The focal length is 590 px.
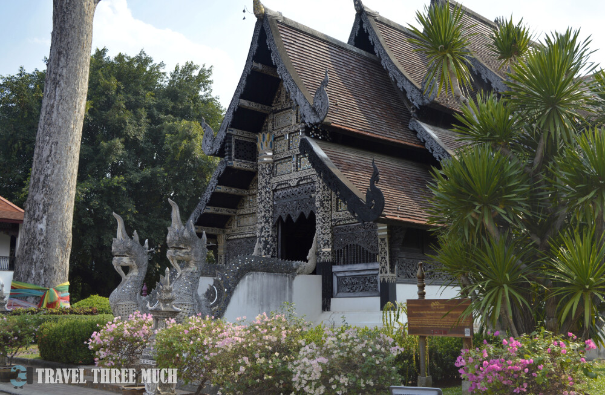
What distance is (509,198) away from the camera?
6.72 meters

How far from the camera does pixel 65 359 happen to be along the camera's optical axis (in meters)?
11.0

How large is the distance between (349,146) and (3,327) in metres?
7.48

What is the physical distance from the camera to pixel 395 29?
645 inches

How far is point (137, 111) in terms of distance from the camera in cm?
2866

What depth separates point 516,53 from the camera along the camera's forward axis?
9625 millimetres

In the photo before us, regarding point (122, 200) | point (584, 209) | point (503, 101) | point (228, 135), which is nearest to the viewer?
point (584, 209)

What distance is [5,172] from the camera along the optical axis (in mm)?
27625

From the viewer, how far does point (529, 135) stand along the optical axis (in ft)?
25.4

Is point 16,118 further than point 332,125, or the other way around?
point 16,118

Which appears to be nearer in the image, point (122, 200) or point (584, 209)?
point (584, 209)

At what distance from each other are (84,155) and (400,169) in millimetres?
18975

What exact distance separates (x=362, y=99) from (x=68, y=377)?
27.1 feet

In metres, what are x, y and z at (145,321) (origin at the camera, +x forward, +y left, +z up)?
(9.14, 2.44, -1.93)

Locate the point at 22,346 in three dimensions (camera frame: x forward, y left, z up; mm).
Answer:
(10797, 5143, -2741)

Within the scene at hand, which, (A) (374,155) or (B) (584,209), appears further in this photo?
(A) (374,155)

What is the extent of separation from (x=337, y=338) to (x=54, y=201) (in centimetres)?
1236

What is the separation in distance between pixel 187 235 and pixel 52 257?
8.30m

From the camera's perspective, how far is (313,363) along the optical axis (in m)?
6.16

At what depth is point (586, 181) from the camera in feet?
20.9

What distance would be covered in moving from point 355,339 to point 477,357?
4.37 ft

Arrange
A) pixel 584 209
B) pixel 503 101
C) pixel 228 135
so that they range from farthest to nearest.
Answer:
pixel 228 135 > pixel 503 101 > pixel 584 209

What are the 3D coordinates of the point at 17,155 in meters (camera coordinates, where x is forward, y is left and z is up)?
(27.69, 13.42, 1.99)
